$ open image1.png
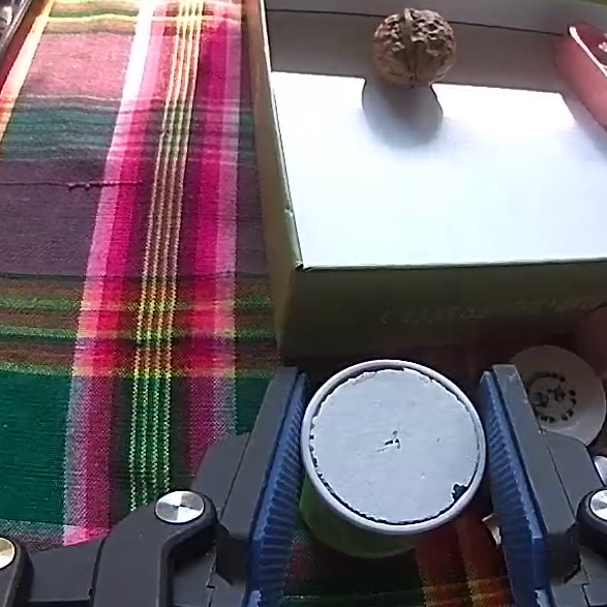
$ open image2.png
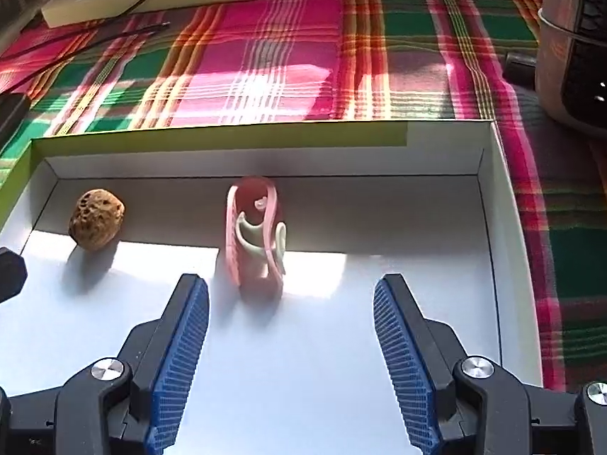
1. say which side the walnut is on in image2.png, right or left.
left
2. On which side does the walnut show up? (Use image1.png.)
right
